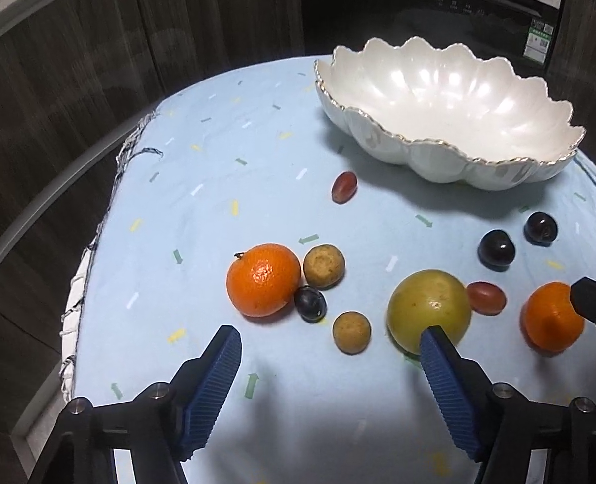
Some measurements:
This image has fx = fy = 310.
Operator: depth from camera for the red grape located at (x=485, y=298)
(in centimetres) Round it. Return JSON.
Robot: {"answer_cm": 16}
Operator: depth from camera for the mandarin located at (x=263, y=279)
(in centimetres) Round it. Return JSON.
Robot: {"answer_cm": 16}
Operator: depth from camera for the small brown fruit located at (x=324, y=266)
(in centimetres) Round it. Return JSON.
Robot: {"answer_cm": 18}
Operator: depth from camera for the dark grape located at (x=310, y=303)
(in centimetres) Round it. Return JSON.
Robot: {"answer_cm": 17}
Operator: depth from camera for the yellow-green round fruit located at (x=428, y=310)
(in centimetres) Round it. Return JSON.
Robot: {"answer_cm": 13}
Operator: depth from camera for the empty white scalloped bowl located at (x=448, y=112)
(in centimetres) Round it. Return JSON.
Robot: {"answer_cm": 31}
